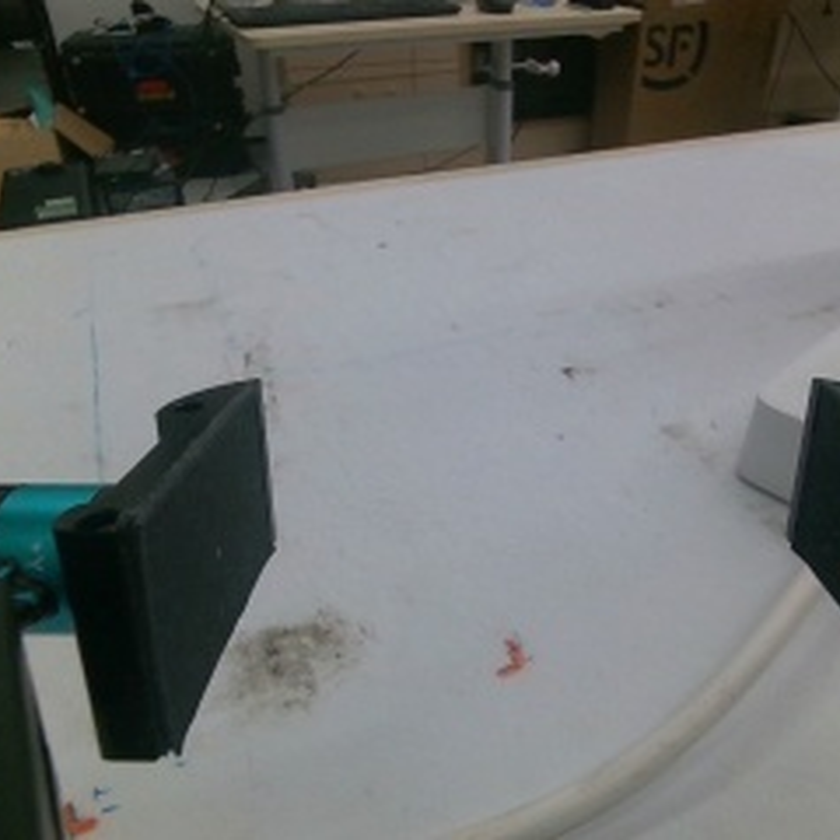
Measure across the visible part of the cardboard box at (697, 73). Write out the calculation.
Actual span ≈ 56.4 cm
Edge pixels: (600, 73), (764, 73)
Apparent span = 764 - 600 = 164 px
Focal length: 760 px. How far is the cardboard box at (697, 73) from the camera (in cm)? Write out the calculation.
Depth = focal length * actual span / apparent span = 760 * 56.4 / 164 = 261.4 cm
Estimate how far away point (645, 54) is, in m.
2.448
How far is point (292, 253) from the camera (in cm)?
39.2
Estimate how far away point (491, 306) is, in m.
0.342
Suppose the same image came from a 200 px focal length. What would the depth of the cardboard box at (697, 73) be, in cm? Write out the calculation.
Depth = focal length * actual span / apparent span = 200 * 56.4 / 164 = 68.8 cm
